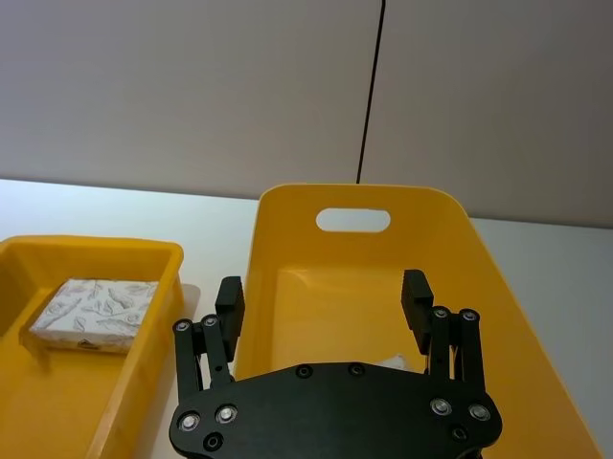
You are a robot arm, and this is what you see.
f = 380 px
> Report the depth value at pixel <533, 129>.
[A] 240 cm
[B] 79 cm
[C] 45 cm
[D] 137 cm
C
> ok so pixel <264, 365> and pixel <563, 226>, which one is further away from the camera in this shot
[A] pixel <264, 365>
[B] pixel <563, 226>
B
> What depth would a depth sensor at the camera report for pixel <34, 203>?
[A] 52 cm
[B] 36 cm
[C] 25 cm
A
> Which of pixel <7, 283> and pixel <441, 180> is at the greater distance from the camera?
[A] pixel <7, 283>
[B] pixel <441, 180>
B
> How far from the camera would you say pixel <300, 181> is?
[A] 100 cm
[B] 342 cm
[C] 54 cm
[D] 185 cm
C
